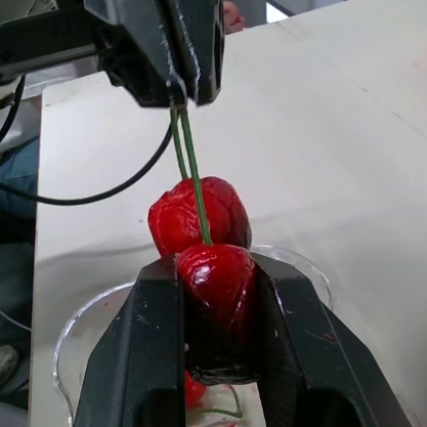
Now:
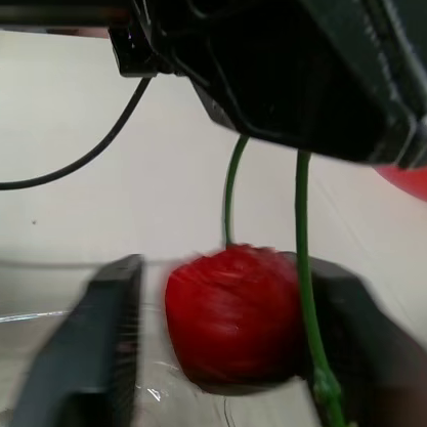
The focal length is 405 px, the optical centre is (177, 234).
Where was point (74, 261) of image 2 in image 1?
hidden
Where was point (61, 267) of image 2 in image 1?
hidden
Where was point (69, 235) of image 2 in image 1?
hidden
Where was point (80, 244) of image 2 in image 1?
hidden
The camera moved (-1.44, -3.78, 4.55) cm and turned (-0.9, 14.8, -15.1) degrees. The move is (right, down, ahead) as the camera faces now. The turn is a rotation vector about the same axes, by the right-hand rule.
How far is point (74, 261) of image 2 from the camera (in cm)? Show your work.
Match in image 1: hidden, so can't triangulate
Estimated depth ≈ 29.4 cm
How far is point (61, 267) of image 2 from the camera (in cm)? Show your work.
Match in image 1: hidden, so can't triangulate
Estimated depth ≈ 28.8 cm
